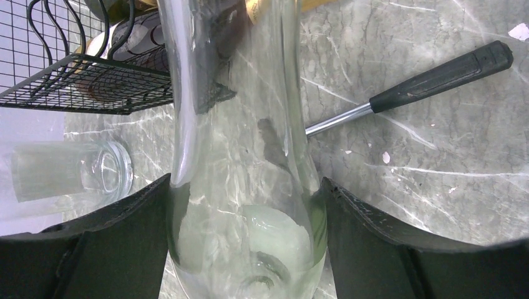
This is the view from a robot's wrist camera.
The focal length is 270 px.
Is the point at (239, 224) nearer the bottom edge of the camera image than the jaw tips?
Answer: yes
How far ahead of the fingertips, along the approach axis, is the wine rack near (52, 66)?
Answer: 6.9 cm
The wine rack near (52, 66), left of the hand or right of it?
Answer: left
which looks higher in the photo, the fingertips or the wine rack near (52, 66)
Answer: the wine rack near (52, 66)
